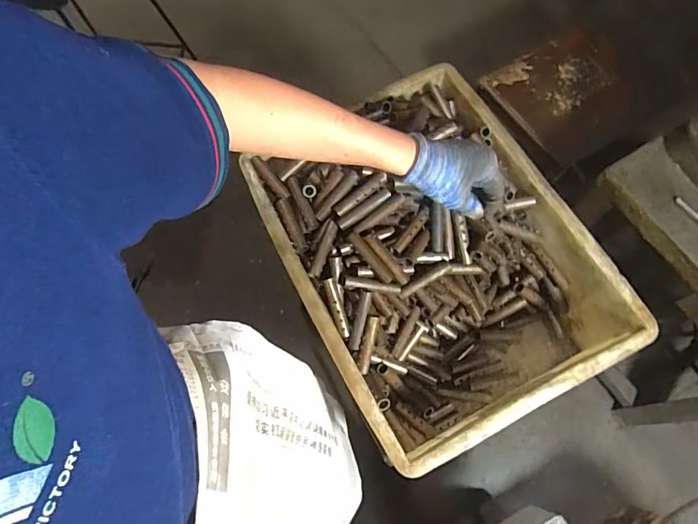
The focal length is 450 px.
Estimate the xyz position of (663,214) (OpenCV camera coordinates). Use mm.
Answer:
(549, -82, 782)

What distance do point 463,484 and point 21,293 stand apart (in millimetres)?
1268

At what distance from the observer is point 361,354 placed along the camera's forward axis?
0.56m

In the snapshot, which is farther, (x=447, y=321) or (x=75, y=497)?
(x=447, y=321)

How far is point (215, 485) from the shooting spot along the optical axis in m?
0.29

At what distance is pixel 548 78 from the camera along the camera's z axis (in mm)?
1172

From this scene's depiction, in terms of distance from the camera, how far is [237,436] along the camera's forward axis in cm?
34.2

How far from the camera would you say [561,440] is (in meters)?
1.21

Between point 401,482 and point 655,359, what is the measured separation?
0.85 m

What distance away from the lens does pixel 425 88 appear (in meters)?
0.67

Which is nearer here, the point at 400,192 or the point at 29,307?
the point at 29,307

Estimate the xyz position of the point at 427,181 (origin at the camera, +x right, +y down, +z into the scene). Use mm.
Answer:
(76, -77, 434)

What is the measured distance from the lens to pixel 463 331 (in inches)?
25.70

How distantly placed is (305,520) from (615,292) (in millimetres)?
439

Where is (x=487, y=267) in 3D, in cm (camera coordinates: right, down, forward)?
(18.6, 0.7, 60.2)

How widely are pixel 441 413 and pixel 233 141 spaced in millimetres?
458

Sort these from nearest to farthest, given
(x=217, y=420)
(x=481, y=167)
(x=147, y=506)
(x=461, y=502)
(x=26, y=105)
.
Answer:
(x=26, y=105) < (x=147, y=506) < (x=217, y=420) < (x=481, y=167) < (x=461, y=502)

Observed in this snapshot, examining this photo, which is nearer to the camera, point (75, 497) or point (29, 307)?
point (29, 307)

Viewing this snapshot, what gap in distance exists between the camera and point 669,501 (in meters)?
1.17

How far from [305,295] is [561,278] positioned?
0.35m

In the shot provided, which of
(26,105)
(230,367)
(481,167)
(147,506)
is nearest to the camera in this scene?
(26,105)

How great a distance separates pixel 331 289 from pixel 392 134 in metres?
0.22

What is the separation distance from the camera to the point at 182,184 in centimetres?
25.8
